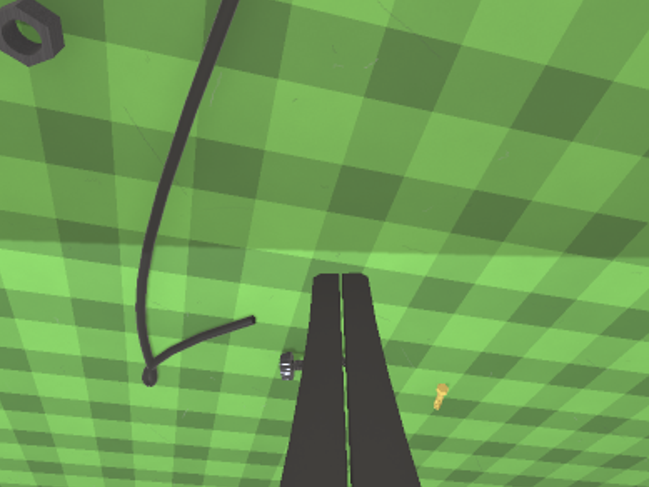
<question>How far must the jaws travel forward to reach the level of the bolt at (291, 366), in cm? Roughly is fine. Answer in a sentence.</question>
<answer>In the pointing direction, the distance still to close between the jaws and the bolt at (291, 366) is 5 centimetres.</answer>
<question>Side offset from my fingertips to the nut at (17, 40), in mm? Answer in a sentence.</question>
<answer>The lateral move that lines the hand up with the nut at (17, 40) is 95 millimetres to the left.</answer>
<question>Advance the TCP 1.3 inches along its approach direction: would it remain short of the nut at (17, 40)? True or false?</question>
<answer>True.</answer>
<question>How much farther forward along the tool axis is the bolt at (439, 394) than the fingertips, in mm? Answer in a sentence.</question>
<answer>Along the gripper's pointing direction, the bolt at (439, 394) lies ahead of the fingertips by 53 millimetres.</answer>
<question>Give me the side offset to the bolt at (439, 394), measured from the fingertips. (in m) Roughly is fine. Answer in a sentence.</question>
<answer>Compared with the fingertips, the bolt at (439, 394) sits off to the side by 0.06 metres to the right.</answer>
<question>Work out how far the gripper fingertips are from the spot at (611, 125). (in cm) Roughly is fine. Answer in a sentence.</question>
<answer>The Euclidean distance from the gripper fingertips to the spot at (611, 125) is 12 centimetres.</answer>
